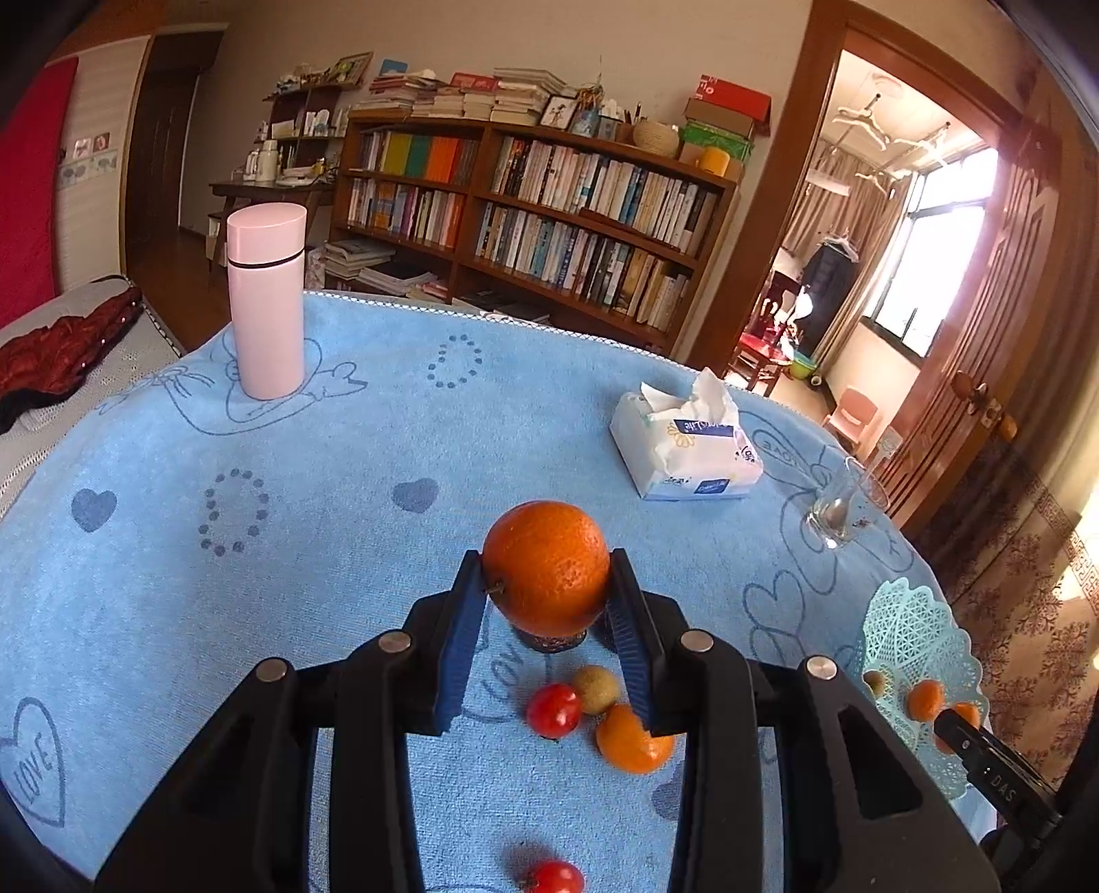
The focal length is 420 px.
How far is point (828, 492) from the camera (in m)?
0.363
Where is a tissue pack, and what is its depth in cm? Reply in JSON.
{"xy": [681, 450], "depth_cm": 32.8}
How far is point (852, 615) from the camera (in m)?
0.292
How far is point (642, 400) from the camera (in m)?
0.362
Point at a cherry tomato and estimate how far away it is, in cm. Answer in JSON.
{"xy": [555, 705], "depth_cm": 17.8}
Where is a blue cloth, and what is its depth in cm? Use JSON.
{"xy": [200, 532], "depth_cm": 18.8}
